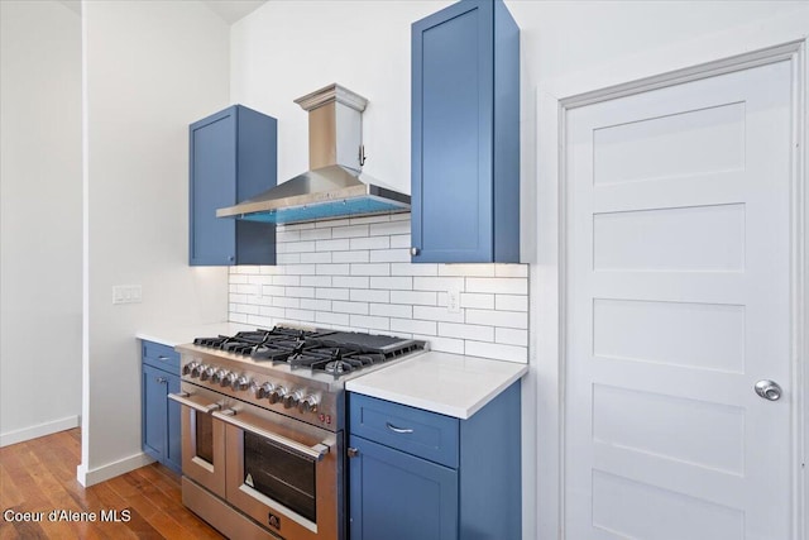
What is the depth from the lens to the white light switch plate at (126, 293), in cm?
276.4
